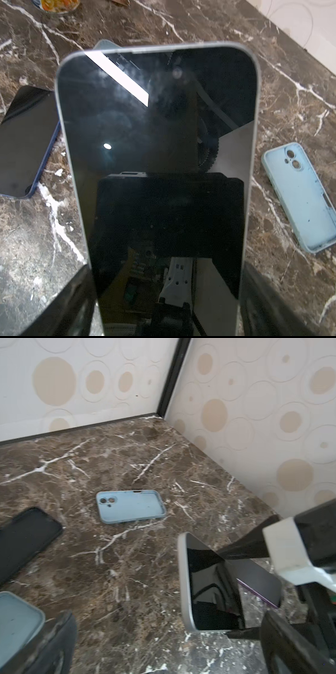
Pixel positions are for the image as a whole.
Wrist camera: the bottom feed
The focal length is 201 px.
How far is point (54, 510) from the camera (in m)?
0.382
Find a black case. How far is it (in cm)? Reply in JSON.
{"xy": [1, 552], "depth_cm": 30.5}
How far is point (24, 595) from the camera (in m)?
0.286
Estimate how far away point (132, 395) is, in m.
0.693
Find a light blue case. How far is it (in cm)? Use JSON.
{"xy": [131, 506], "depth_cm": 45.1}
